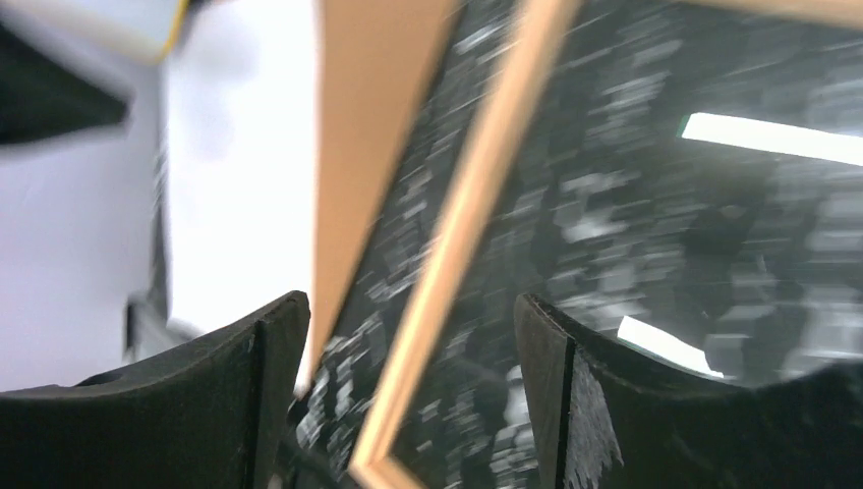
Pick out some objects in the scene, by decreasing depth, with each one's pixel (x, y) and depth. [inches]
- white board: [241, 91]; 18.6 in
- brown cardboard sheet: [381, 58]; 14.0 in
- wooden frame: [494, 140]; 12.1 in

